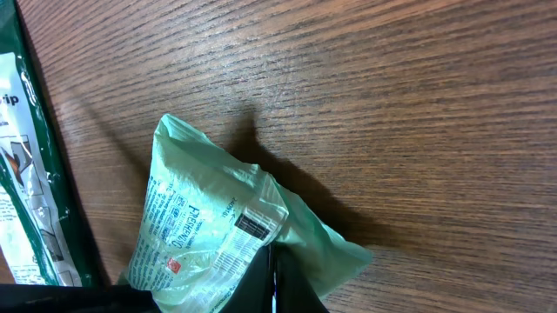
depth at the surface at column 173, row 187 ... 9.1 centimetres
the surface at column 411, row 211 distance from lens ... 8.7 centimetres
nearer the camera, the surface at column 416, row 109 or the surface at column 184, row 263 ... The surface at column 416, row 109
